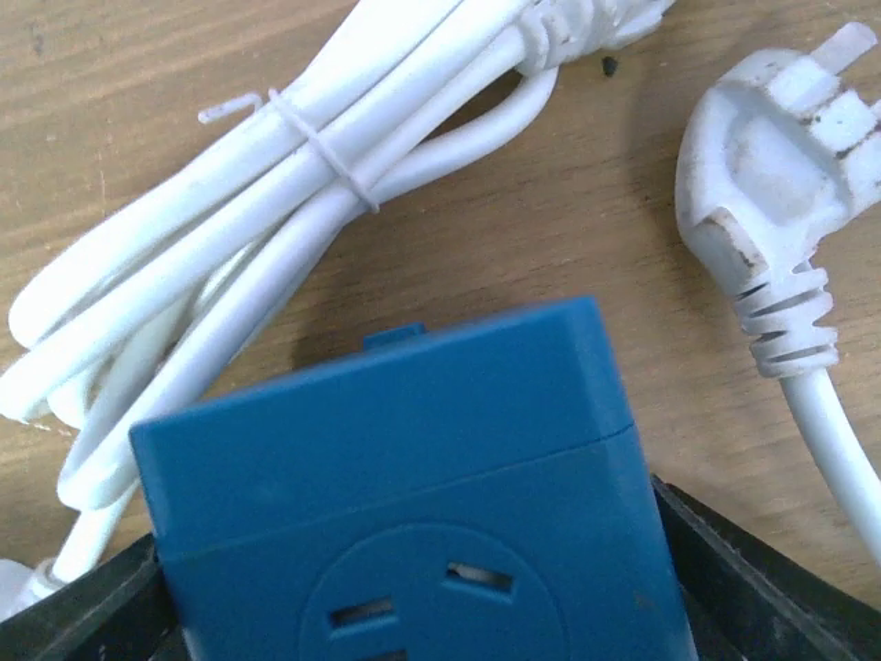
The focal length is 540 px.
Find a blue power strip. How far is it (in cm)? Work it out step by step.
Position in the image: (427, 496)
Opposite edges: (168, 581), (646, 470)
Apparent size = √((646 - 168)² + (581 - 470)²) = 491 px
Actual size ≈ 5.9 cm
Depth = focal length · actual size / apparent size = 540 · 5.9 / 491 = 6.5 cm
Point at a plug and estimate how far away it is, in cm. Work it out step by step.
Position in the image: (781, 145)
Opposite edges: (778, 50), (778, 378)
Apparent size = 378 - 50 = 328 px
Actual size ≈ 5.5 cm
Depth = focal length · actual size / apparent size = 540 · 5.5 / 328 = 9.1 cm
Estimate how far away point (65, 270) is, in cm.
8.7
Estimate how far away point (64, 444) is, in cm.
12.4
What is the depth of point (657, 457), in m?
0.118
